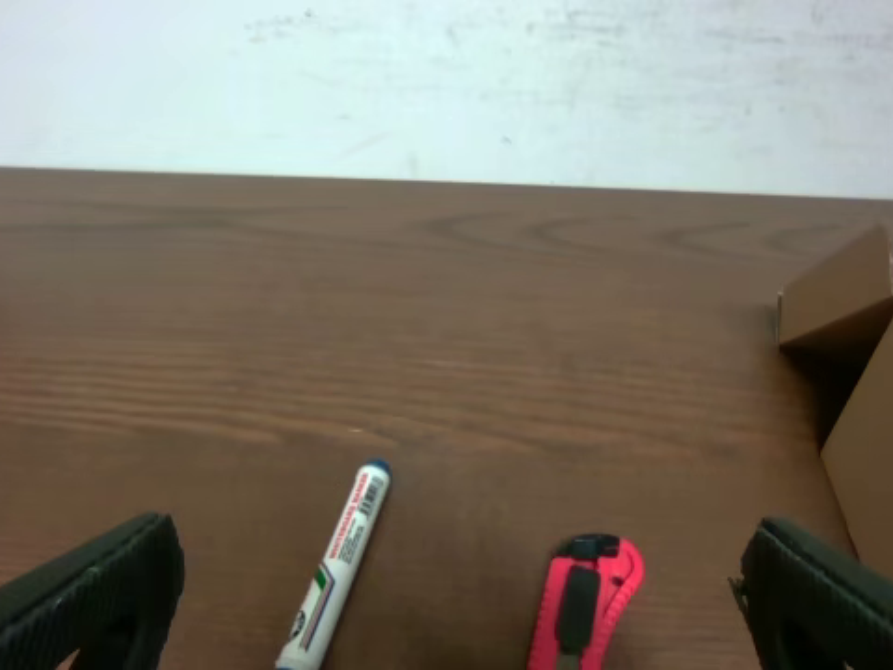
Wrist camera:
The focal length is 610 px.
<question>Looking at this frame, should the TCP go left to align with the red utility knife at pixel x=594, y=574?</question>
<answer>Nope.</answer>
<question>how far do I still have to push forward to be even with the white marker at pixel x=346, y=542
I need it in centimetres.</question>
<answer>11.6 cm.</answer>
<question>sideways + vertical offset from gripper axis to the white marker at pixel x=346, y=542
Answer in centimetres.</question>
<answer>4.5 cm to the left / 11.4 cm down.</answer>
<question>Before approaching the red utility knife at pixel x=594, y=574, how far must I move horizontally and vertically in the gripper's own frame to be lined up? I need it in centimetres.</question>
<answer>5.6 cm to the right / 12.1 cm down.</answer>
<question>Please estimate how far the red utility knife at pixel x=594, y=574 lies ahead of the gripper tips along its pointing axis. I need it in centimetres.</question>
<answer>10.5 cm.</answer>
